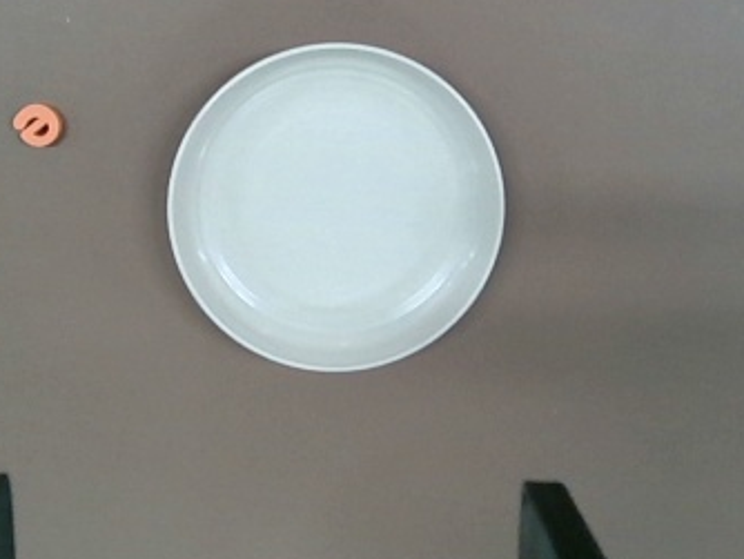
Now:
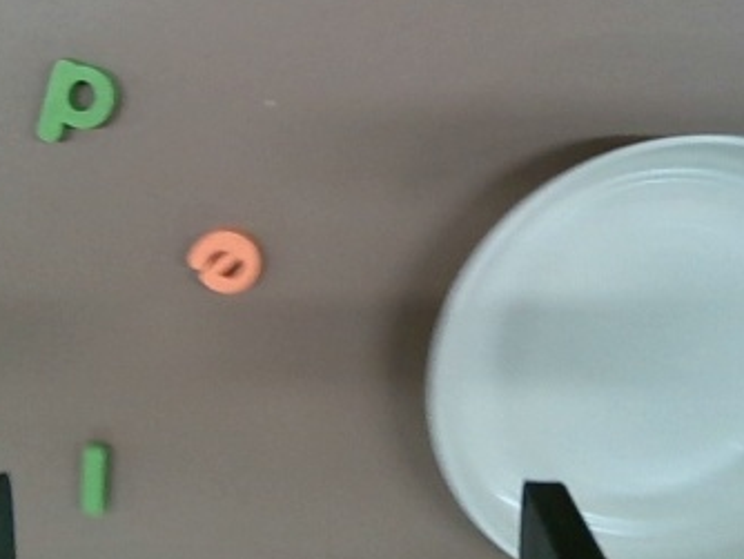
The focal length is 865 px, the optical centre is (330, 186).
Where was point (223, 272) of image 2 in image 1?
[36, 132]
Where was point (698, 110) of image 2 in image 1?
[352, 30]
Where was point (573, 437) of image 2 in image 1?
[278, 257]
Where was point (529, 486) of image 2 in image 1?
on the gripper
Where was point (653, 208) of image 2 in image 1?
[322, 95]
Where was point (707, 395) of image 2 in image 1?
[370, 230]
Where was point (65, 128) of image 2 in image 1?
out of view
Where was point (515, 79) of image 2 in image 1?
[228, 6]
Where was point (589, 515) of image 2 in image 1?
[291, 314]
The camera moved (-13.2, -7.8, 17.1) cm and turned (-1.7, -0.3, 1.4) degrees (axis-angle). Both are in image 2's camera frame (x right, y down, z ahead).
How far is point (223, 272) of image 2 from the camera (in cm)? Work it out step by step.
Match in image 1: (36, 132)
Lens distortion: small
Corrected for the turn = (36, 132) rotated by (1.7, 0.3, -1.4) degrees = (39, 113)
Parallax in x = 39 - 223 = -184 px
Pixels from centre = 39 - 330 = -291 px
Depth = (focal length · move right - pixels from centre · move ahead) / parallax = (865 · (-13.2) - (-291) · 17.1) / (-184) = (-11418 - (-4976.1)) / (-184) = -6441.9 / (-184) = 35.0 cm
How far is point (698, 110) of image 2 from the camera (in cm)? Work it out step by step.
Match in image 1: (352, 30)
Lens distortion: small
Corrected for the turn = (352, 30) rotated by (1.7, 0.3, -1.4) degrees = (353, 3)
Parallax in x = 353 - 698 = -345 px
Pixels from centre = 353 - 330 = 23 px
Depth = (focal length · move right - pixels from centre · move ahead) / parallax = (865 · (-13.2) - 23 · 17.1) / (-345) = (-11418 - 393.3) / (-345) = -11811.3 / (-345) = 34.2 cm
